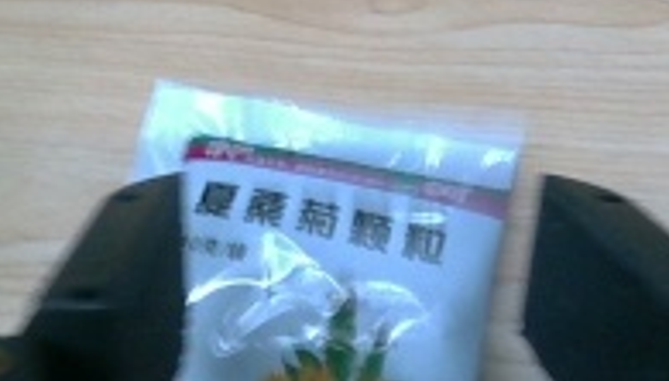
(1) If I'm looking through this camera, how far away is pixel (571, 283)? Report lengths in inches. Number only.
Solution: 3.4
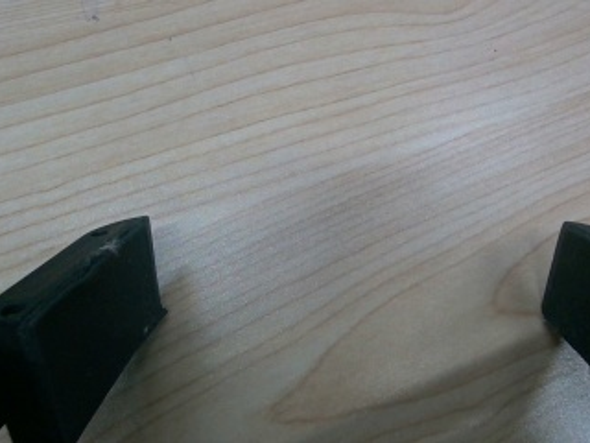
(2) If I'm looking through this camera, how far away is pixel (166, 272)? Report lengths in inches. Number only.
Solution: 4.1
